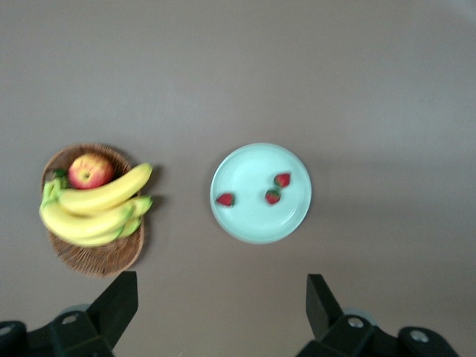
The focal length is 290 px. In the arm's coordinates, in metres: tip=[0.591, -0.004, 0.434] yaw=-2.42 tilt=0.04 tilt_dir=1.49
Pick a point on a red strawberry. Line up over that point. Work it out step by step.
Red strawberry: pixel (227, 198)
Spot straight below the gripper: (242, 187)
Offset right in the picture ~ -0.030 m
Offset up in the picture ~ -0.020 m
Picture right, in the arm's axes = (cos(yaw), sin(yaw)) = (cos(-2.42), sin(-2.42)) = (-0.751, -0.661)
Picture up, in the arm's axes = (-sin(yaw), cos(yaw)) = (0.661, -0.751)
Move = offset right * picture right + offset up * picture up = -0.030 * (-0.751, -0.661) + (-0.020) * (0.661, -0.751) = (0.009, 0.035) m
Goal = tip + move = (0.591, -0.004) + (0.009, 0.035) = (0.600, 0.031) m
Distance to move = sqrt(0.009**2 + 0.035**2) = 0.036 m
Lined up before moving (within 0.02 m)? 0.036 >= 0.02, so no
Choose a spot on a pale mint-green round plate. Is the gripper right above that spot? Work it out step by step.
Pale mint-green round plate: pixel (245, 174)
Spot straight below the gripper: (242, 187)
Offset right in the picture ~ 0.008 m
Offset up in the picture ~ 0.026 m
Picture right, in the arm's axes = (cos(yaw), sin(yaw)) = (cos(-2.42), sin(-2.42)) = (-0.751, -0.661)
Picture up, in the arm's axes = (-sin(yaw), cos(yaw)) = (0.661, -0.751)
Move = offset right * picture right + offset up * picture up = 0.008 * (-0.751, -0.661) + 0.026 * (0.661, -0.751) = (0.011, -0.025) m
Goal = tip + move = (0.591, -0.004) + (0.011, -0.025) = (0.602, -0.029) m
Distance to move = sqrt(0.011**2 + (-0.025)**2) = 0.027 m
Lined up (within 0.02 m)? 0.027 >= 0.02, so no
